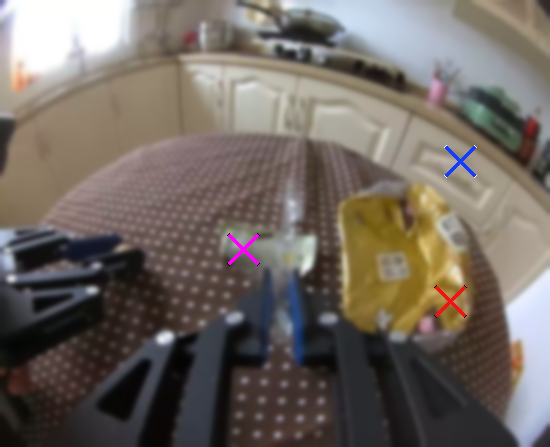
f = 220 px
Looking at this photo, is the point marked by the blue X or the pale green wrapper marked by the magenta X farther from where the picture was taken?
The point marked by the blue X
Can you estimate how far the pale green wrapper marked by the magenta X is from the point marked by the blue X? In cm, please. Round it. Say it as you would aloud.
Seventy centimetres
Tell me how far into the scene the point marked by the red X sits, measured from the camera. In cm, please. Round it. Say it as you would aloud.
Nine centimetres
